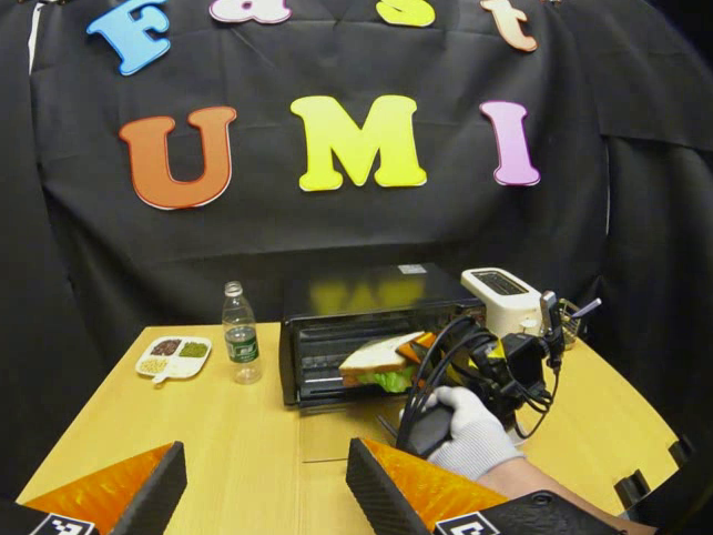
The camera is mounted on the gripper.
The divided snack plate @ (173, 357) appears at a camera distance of 24.7 in.
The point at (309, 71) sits 31.4 in from the camera.
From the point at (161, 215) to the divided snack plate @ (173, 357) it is 16.3 in.
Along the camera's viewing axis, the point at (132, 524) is 2.3 in out.
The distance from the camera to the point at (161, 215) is 30.9 in.
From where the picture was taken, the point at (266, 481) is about 15.1 in away.
